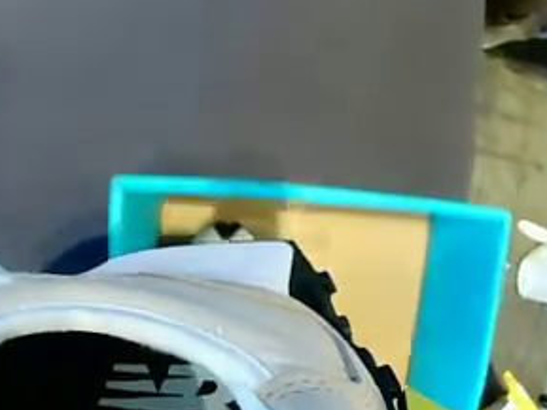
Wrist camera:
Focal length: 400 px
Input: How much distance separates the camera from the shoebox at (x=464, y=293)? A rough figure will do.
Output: 13 in
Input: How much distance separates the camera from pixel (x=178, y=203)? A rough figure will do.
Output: 16 in
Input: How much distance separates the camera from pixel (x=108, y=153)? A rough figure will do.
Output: 15 in
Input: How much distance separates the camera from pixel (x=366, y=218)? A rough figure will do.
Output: 16 in
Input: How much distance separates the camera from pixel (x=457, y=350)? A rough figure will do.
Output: 13 in
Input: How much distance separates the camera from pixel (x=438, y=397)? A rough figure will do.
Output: 14 in
